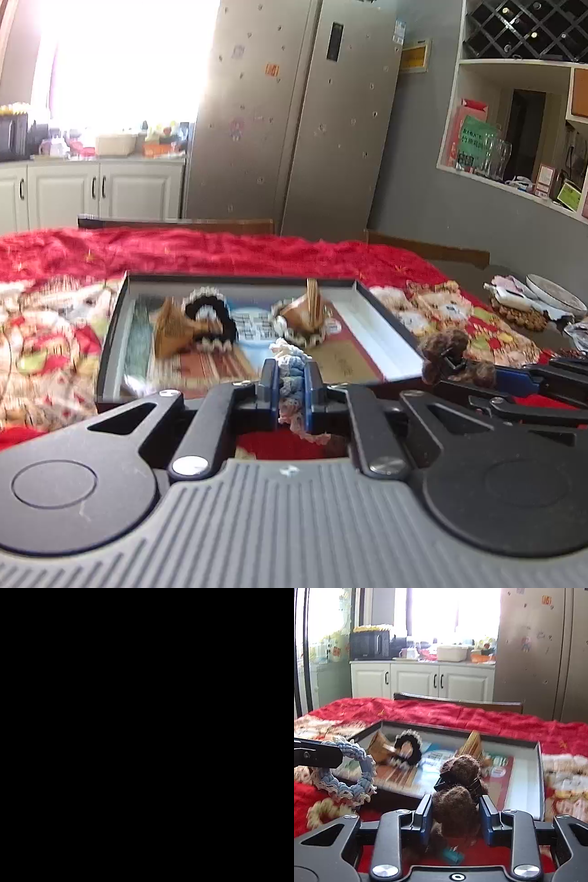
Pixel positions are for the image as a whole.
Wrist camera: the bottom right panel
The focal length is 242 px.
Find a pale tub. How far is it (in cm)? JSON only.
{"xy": [452, 652], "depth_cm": 188.7}
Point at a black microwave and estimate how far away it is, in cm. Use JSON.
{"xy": [370, 644], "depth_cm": 195.1}
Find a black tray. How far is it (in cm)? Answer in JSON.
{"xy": [540, 771], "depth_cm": 33.4}
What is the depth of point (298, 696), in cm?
164.5
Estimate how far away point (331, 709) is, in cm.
66.7
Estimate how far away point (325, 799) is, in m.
0.268
